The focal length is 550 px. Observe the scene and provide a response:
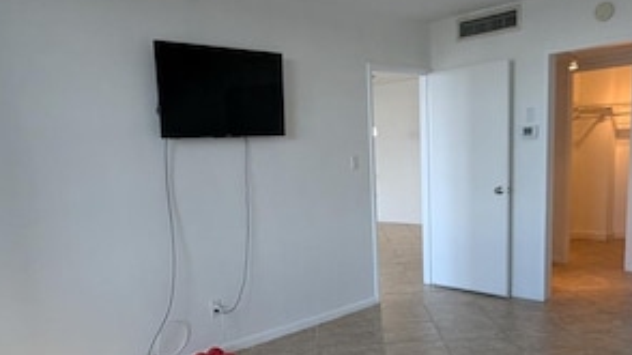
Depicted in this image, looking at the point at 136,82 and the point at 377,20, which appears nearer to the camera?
the point at 136,82

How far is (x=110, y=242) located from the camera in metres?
3.23

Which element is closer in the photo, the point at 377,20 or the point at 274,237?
the point at 274,237

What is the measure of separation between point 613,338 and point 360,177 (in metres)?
2.20

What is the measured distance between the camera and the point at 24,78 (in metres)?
2.96

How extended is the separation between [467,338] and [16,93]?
3.16 metres

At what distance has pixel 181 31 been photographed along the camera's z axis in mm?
3567

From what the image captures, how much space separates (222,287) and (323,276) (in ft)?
3.08

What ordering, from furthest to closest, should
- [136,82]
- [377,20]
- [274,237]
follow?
1. [377,20]
2. [274,237]
3. [136,82]

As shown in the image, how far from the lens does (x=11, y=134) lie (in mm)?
2894

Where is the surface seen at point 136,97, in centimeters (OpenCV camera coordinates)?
(-105, -44, 336)

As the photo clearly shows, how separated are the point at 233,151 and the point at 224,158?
0.26ft

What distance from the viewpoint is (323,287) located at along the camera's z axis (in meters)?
4.36

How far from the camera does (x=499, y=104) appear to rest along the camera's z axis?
4.77 m

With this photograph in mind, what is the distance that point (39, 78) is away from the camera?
301 cm

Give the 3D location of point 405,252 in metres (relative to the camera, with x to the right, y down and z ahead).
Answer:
(1.16, 1.00, 7.12)

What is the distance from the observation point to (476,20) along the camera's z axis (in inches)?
193

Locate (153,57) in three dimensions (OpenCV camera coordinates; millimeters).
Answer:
(-960, -689, 3422)

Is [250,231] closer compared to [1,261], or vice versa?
[1,261]

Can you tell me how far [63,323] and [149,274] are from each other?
57cm

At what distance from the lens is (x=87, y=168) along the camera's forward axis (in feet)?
10.3

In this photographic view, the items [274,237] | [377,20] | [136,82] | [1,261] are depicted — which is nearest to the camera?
[1,261]

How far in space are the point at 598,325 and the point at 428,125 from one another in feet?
7.60
